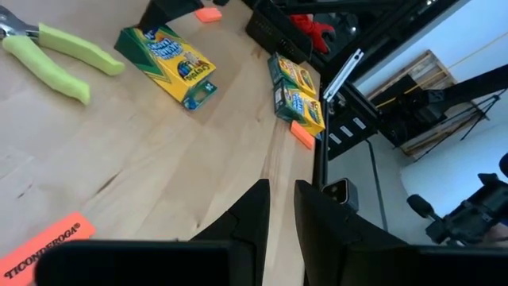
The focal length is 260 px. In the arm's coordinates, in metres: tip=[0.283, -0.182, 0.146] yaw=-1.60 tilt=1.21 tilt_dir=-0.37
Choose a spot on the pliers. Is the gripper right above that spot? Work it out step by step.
Pliers: pixel (20, 34)
Where the gripper would land: (140, 271)
Offset right in the image: about -0.158 m
Offset up in the image: about 0.156 m
Image right, in the arm's axes = (cos(yaw), sin(yaw)) = (cos(-1.60), sin(-1.60)) = (-0.029, -1.000)
Image up, in the arm's axes = (-sin(yaw), cos(yaw)) = (1.000, -0.029)
Move = offset right * image right + offset up * image up = -0.158 * (-0.029, -1.000) + 0.156 * (1.000, -0.029) = (0.161, 0.153) m
New position = tip + move = (0.283, -0.182) + (0.161, 0.153) = (0.444, -0.029) m
Distance to move = sqrt(0.161^2 + 0.153^2) = 0.222 m
Lined up (within 0.02 m)? 0.222 >= 0.02, so no
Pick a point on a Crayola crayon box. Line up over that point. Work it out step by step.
Crayola crayon box: pixel (157, 51)
Where the gripper would land: (140, 271)
Offset right in the image: about -0.059 m (measured parallel to the ground, though from here the point appears right of the landing spot)
Offset up in the image: about 0.220 m
Image right, in the arm's axes = (cos(yaw), sin(yaw)) = (cos(-1.60), sin(-1.60)) = (-0.029, -1.000)
Image up, in the arm's axes = (-sin(yaw), cos(yaw)) = (1.000, -0.029)
Move = offset right * image right + offset up * image up = -0.059 * (-0.029, -1.000) + 0.220 * (1.000, -0.029) = (0.222, 0.053) m
New position = tip + move = (0.283, -0.182) + (0.222, 0.053) = (0.505, -0.129) m
Distance to move = sqrt(0.222^2 + 0.053^2) = 0.228 m
Lined up to begin with (within 0.02 m)? 0.228 >= 0.02, so no
